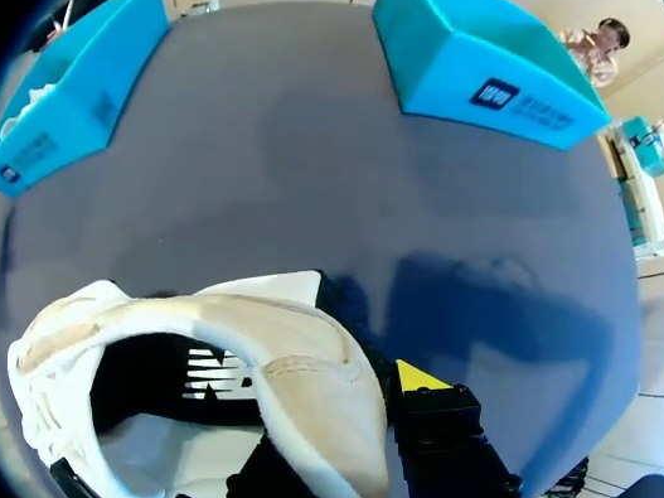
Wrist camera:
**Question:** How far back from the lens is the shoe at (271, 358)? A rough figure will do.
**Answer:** From the viewpoint of this photo, the shoe at (271, 358) is 7 cm away.

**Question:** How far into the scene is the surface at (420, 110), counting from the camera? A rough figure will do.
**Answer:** From where the picture was taken, the surface at (420, 110) is about 29 cm away.

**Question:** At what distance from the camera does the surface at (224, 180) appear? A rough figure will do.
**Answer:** The distance from the camera to the surface at (224, 180) is 26 cm.

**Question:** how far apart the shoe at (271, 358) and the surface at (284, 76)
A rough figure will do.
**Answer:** A straight line from the shoe at (271, 358) to the surface at (284, 76) would be 35 cm long.

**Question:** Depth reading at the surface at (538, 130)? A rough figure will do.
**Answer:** The photo places the surface at (538, 130) at a depth of 30 cm.

